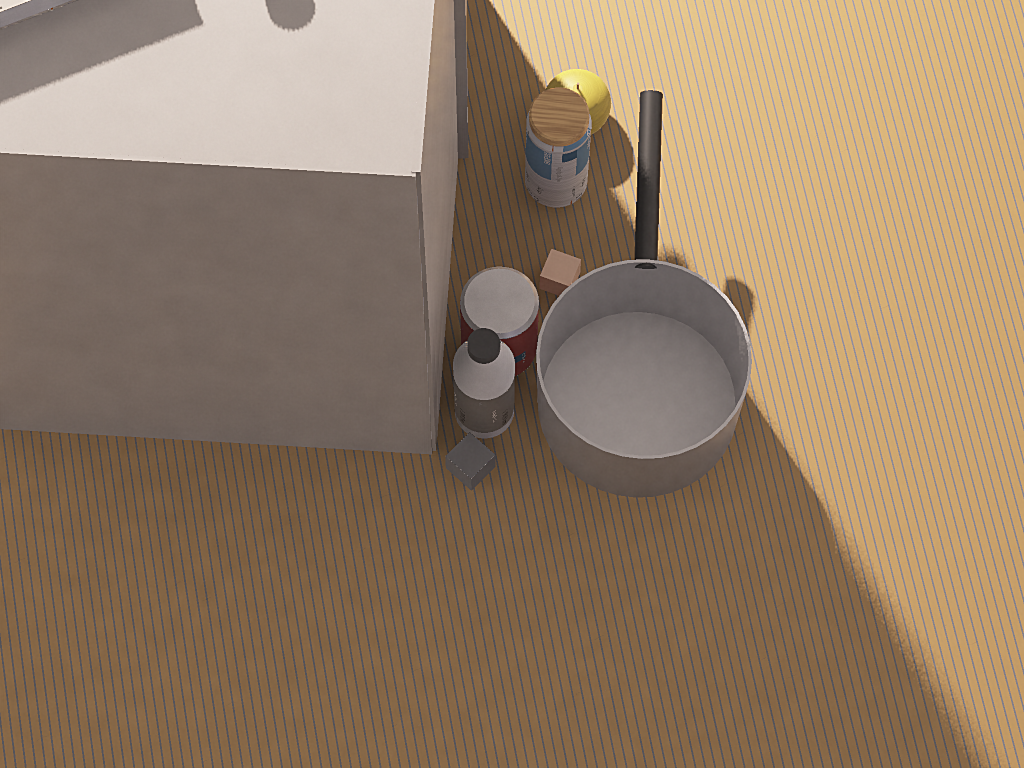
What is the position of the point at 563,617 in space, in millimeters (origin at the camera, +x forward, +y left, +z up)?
(2527, -48, -219)

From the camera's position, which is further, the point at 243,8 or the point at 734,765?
the point at 734,765

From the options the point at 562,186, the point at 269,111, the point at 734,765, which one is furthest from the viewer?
the point at 562,186

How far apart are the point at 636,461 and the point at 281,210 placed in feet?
1.701

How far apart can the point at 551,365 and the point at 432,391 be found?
20.7 centimetres

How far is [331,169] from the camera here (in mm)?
2030

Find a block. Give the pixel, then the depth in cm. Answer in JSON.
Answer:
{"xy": [470, 461], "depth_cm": 254.8}

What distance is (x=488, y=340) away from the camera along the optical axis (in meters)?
2.448

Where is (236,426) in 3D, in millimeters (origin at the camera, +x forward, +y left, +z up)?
(2548, 260, -40)

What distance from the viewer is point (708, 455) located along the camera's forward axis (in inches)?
99.30

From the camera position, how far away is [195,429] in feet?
8.406

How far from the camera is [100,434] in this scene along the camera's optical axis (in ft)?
8.499

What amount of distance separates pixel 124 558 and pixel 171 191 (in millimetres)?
572

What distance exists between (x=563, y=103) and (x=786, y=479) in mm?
417

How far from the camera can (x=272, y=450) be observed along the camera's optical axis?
8.487 ft

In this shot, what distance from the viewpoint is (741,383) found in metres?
2.555

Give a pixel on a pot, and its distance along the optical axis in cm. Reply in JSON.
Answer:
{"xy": [642, 359], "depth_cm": 262.0}

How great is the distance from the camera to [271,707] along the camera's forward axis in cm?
249.3

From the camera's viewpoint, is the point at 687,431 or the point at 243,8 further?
the point at 687,431
